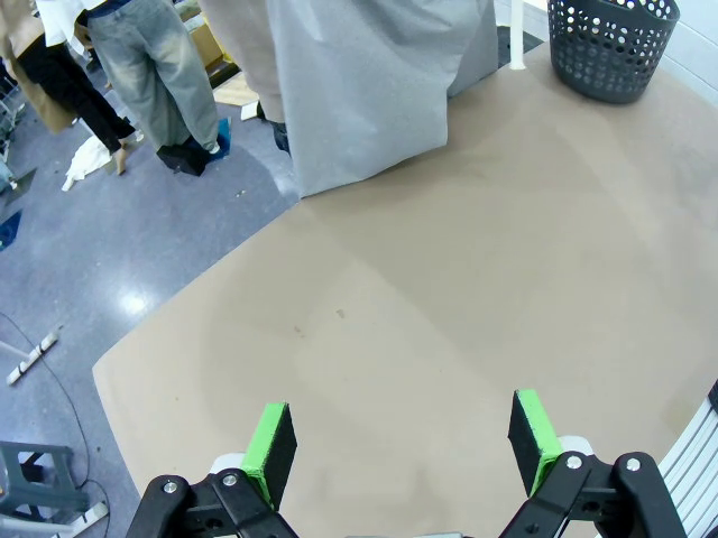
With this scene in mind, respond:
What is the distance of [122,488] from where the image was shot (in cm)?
125.9

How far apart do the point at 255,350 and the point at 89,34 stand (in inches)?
67.06

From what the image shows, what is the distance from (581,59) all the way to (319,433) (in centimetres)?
67.1

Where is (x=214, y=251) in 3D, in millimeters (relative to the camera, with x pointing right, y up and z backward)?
(-613, 96, -1677)

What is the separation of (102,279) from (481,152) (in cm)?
188.2

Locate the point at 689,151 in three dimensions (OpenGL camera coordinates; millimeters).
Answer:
(562, 207, -497)

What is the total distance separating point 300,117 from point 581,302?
41.5 cm

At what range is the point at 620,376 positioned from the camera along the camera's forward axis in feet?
1.28

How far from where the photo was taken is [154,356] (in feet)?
1.71

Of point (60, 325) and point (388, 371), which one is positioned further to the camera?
point (60, 325)

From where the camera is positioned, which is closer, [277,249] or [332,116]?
[332,116]

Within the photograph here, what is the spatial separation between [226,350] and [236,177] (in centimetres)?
151.7

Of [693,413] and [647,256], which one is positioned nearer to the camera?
[693,413]

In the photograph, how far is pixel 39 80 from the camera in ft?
4.80

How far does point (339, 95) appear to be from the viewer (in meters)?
0.47

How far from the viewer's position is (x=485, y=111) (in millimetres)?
603

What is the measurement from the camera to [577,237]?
1.565 ft

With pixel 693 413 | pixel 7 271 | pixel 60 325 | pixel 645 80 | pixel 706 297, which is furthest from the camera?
pixel 7 271

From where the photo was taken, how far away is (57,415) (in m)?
1.45

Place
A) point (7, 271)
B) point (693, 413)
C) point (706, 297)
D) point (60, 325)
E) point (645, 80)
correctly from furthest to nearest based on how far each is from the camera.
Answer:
point (7, 271) > point (60, 325) > point (645, 80) > point (706, 297) > point (693, 413)

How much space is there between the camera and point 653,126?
0.53 metres

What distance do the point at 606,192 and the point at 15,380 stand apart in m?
2.53

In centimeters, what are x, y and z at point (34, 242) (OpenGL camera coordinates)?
(-208.5, 20.2, -202.6)
